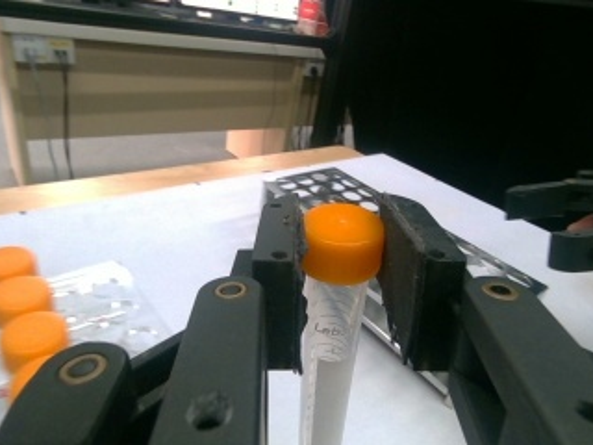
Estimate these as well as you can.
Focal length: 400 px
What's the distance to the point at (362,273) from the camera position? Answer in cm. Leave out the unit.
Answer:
10.2
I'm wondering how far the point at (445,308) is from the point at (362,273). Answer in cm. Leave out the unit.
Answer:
2.7
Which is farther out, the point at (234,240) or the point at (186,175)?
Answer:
point at (186,175)
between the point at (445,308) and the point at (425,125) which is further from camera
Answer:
point at (425,125)
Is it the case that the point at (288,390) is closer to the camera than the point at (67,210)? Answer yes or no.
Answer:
yes
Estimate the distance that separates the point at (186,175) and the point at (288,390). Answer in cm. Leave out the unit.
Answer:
39.7
